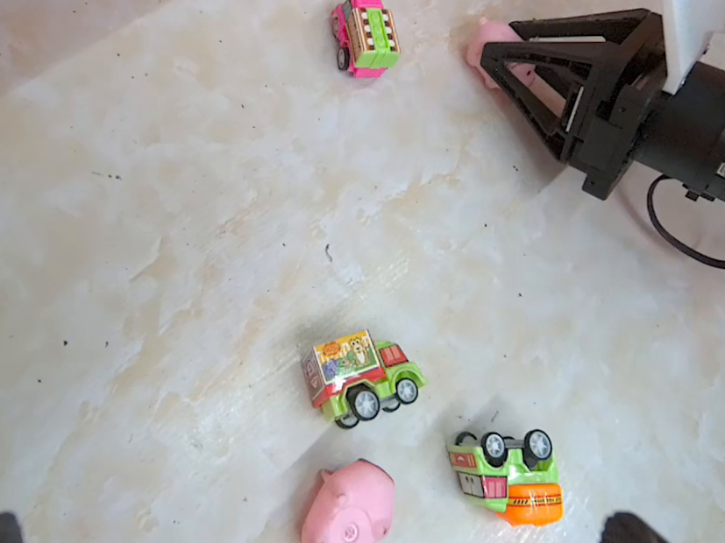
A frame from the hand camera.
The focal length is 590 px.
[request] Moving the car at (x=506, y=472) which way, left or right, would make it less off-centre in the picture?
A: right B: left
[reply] B
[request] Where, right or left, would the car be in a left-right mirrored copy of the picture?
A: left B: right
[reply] A
